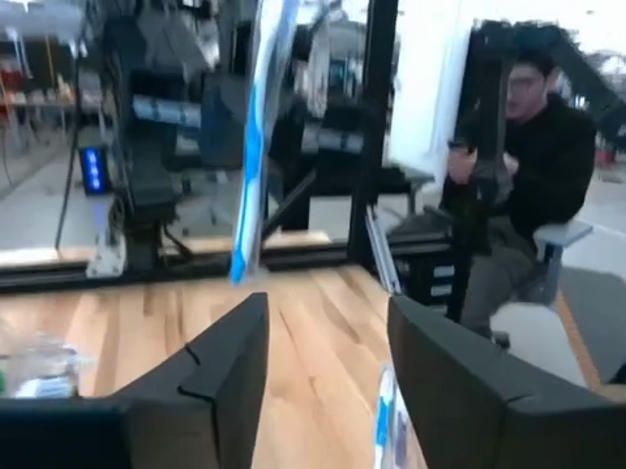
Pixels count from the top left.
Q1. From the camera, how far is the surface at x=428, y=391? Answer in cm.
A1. About 8.3 centimeters

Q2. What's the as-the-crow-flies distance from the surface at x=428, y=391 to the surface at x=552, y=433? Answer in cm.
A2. About 3.3 centimeters

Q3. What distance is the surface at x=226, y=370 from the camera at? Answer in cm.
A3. About 6.6 centimeters

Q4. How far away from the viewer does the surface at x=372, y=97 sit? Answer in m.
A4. About 0.713 meters

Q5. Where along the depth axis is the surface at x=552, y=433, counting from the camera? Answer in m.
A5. About 0.051 meters

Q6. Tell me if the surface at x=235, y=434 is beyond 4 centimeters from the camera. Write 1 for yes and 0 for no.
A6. 1

